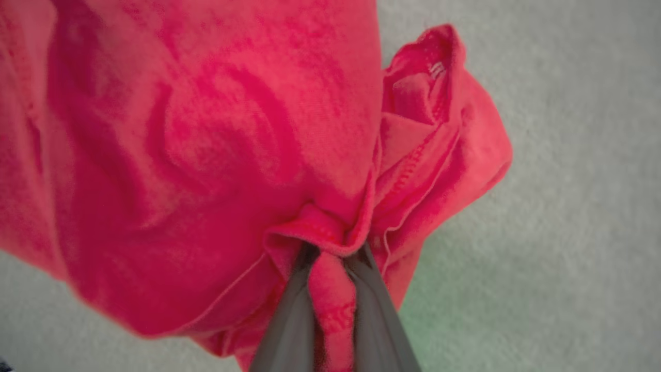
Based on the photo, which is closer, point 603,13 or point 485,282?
point 485,282

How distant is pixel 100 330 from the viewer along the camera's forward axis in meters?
0.119

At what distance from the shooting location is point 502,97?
13.7 cm

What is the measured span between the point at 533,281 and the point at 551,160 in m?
0.063

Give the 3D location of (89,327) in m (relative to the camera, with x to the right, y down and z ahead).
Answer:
(-0.117, 0.069, 0.120)

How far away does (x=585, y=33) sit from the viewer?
0.155m

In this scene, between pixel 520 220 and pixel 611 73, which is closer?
pixel 520 220

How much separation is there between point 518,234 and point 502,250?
0.49 inches

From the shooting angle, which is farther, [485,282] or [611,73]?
[611,73]

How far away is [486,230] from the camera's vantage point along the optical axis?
12.4cm

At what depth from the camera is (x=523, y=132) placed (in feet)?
0.440

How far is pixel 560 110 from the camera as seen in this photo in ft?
0.457

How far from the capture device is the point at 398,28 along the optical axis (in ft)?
0.453

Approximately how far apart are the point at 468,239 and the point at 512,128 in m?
0.064

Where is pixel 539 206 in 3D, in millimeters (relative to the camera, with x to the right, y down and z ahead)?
(105, 11, 128)

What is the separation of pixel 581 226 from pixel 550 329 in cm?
5.4

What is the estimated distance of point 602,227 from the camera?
12.9cm

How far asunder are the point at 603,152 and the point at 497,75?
0.073 m

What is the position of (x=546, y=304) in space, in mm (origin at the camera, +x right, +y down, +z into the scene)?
(105, 57, 122)

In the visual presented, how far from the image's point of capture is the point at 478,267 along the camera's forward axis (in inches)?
4.78
